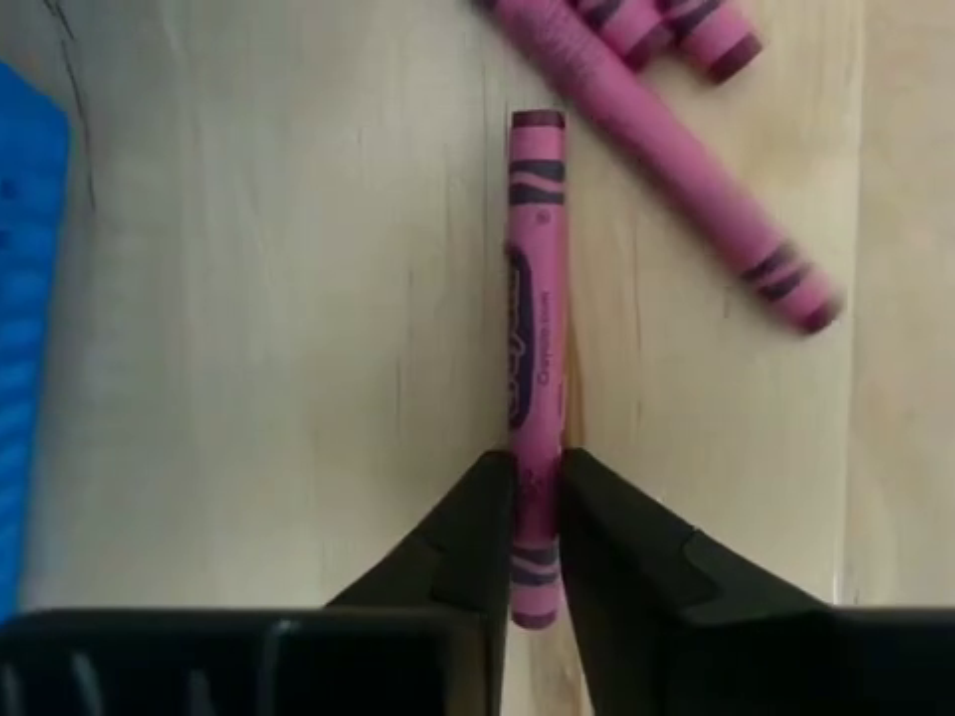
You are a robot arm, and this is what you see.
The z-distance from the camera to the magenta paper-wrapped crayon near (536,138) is 90 mm.
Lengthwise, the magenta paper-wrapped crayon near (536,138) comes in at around 78 mm.
